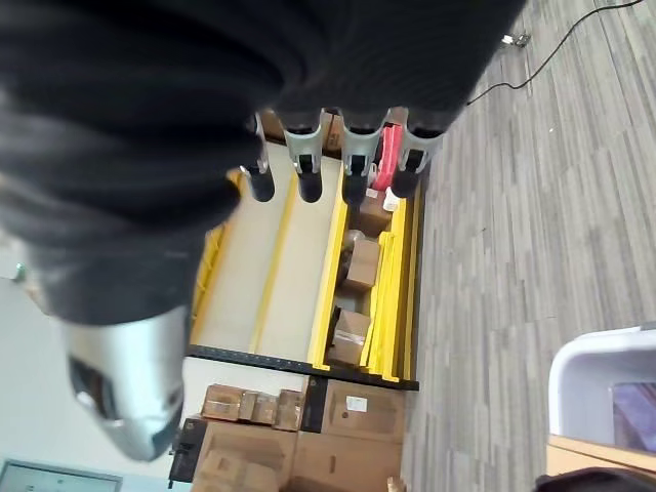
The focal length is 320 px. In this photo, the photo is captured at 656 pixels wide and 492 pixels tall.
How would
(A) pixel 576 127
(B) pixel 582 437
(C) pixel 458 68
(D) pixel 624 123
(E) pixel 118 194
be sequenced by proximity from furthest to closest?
(A) pixel 576 127 → (D) pixel 624 123 → (B) pixel 582 437 → (C) pixel 458 68 → (E) pixel 118 194

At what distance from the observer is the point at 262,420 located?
1673 mm

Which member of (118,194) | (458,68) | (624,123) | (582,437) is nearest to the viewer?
(118,194)

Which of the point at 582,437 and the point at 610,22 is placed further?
the point at 610,22

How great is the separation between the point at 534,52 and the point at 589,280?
3.507ft

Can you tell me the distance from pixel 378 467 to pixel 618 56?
1907 millimetres

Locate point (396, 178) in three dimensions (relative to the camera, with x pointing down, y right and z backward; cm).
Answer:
(-4.6, 4.5, -17.6)

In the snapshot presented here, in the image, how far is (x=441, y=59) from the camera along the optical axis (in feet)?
0.23

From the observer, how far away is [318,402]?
1.71 m

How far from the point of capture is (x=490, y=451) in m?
1.09

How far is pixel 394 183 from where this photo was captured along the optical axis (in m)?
0.18

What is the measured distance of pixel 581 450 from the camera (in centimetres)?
28.3

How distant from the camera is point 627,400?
32.2 centimetres

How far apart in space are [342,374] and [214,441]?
70.7cm

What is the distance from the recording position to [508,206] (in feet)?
4.33

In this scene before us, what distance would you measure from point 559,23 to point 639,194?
88.1 cm

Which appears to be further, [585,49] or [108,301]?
[585,49]

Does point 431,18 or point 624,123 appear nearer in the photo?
point 431,18

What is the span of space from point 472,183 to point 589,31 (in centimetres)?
69.5

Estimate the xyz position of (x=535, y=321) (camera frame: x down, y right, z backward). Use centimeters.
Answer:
(19.2, 71.8, -105.4)

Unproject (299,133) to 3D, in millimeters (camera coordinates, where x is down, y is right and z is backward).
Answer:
(-47, -5, -118)

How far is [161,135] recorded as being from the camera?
5.1cm

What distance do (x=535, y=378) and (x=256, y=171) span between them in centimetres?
117.7
